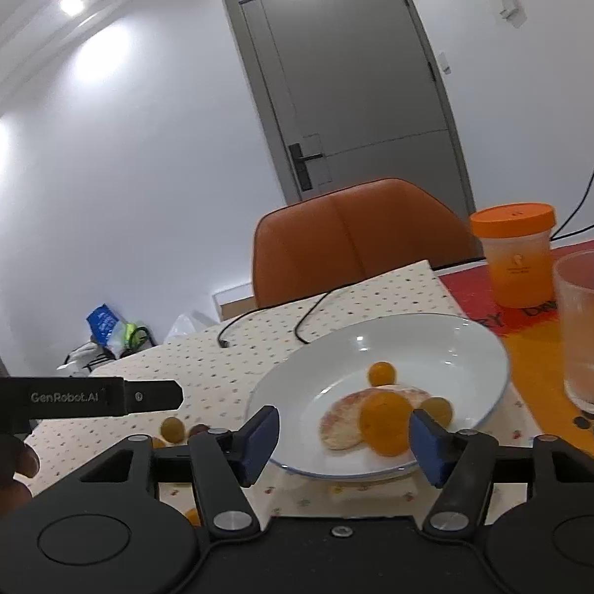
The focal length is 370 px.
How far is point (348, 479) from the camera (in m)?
0.19
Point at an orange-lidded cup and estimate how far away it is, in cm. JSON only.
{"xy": [514, 233], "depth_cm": 33.7}
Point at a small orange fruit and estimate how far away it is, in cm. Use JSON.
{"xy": [385, 413], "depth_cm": 22.6}
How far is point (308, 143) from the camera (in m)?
1.54
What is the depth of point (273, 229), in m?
0.70
